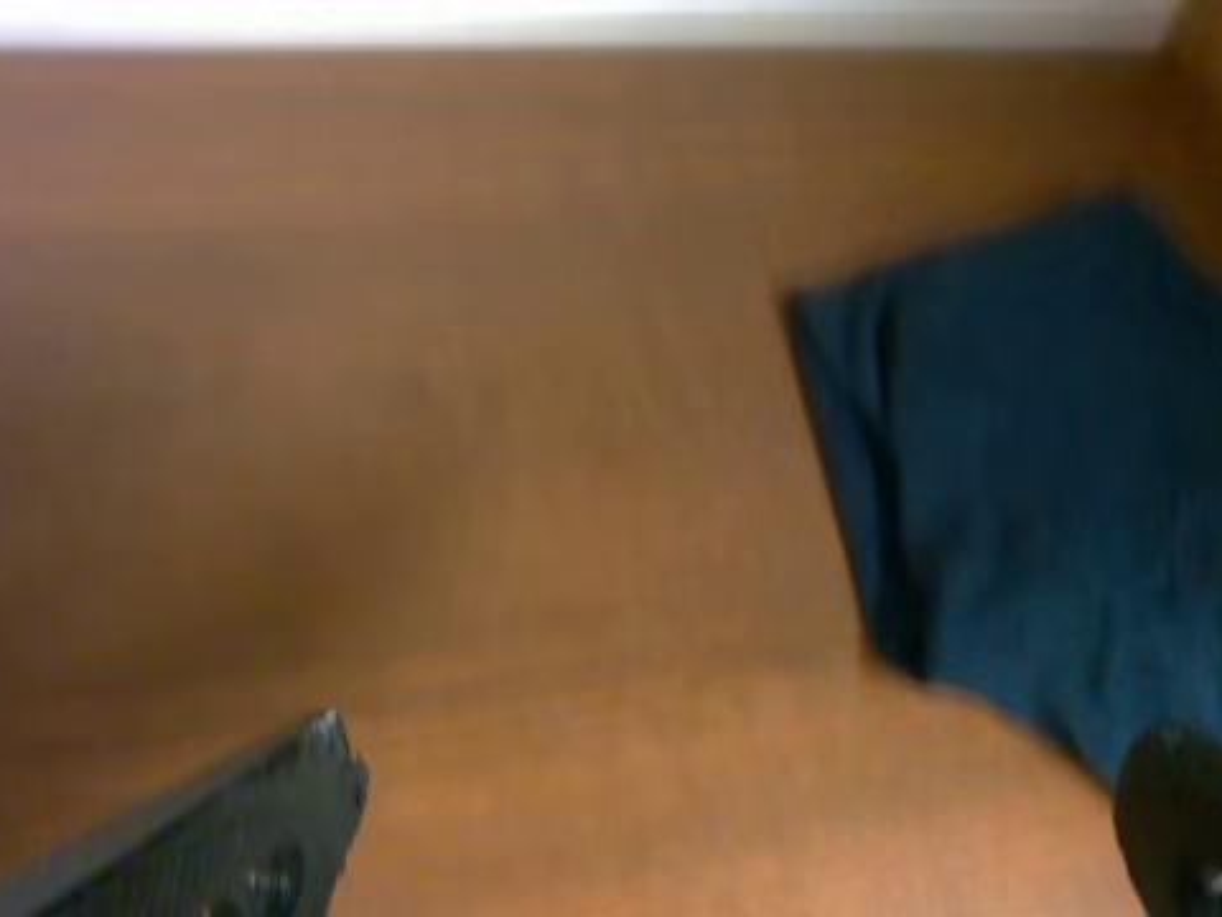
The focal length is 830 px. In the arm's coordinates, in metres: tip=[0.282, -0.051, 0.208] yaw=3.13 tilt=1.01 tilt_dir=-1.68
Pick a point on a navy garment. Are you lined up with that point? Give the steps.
Navy garment: at (1159, 546)
Going straight down, the gripper lands at: (641, 905)
Offset right in the picture ~ 0.231 m
Offset up in the picture ~ 0.152 m
Picture right, in the arm's axes = (cos(yaw), sin(yaw)) = (cos(3.13), sin(3.13)) = (-1.000, 0.012)
Picture up, in the arm's axes = (-sin(yaw), cos(yaw)) = (-0.012, -1.000)
Move = offset right * picture right + offset up * picture up = 0.231 * (-1.000, 0.012) + 0.152 * (-0.012, -1.000) = (-0.233, -0.149) m
Target = tip + move = (0.282, -0.051) + (-0.233, -0.149) = (0.049, -0.200) m
Distance to move = sqrt((-0.233)**2 + (-0.149)**2) = 0.277 m
Lined up (within 0.02 m)? 0.277 >= 0.02, so no
